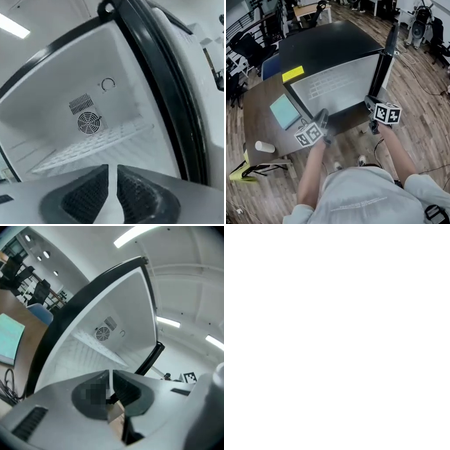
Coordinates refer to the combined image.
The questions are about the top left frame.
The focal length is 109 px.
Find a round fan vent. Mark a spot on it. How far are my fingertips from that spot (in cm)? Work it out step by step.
Where the fingertips would meet: at (109, 162), depth ≈ 10.7 cm
Round fan vent: at (89, 122), depth ≈ 38.0 cm
Ahead = object depth − fingertip depth = 38.0 − 10.7 = 27.3 cm
Right of the fingertips ≈ -8.7 cm
Down from the fingertips ≈ -1.1 cm
Distance = √(ahead² + right² + down²) = √(27.3² + (-8.7)² + (-1.1)²) = 28.7 cm
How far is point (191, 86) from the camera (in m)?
0.122
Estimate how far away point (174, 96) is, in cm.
12.8
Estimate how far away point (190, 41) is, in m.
0.266
